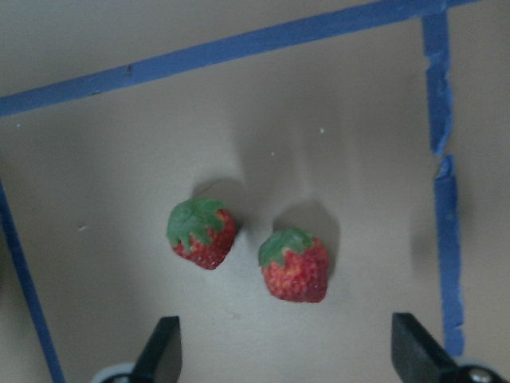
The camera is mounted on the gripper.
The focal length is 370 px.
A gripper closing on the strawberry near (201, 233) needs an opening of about 3.2 centimeters.
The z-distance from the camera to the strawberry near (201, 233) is 16.5 centimeters.
